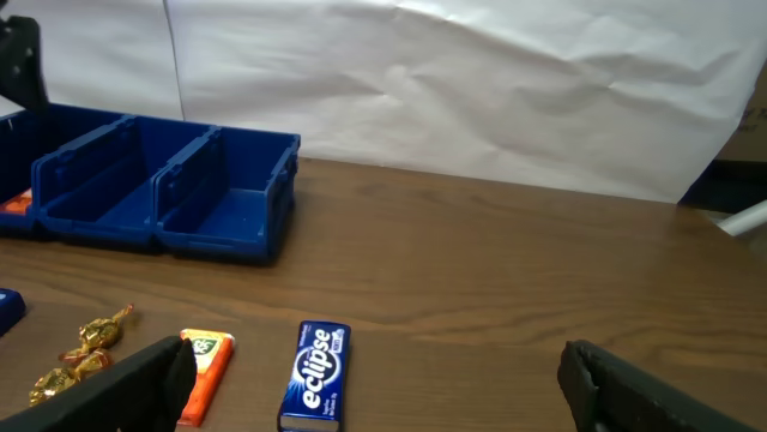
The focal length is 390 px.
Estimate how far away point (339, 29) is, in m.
0.521
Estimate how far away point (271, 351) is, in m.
0.299
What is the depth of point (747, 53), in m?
0.522
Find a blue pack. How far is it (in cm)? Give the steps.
Location: (313, 402)
Endpoints: (291, 375), (345, 380)
Size in pixels = √((345 − 291)² + (380 − 375)²) = 54 px
Physical size ≈ 3.5 cm
Distance = focal length × physical size ÷ size in pixels = 390 × 3.5 ÷ 54 = 25.3 cm
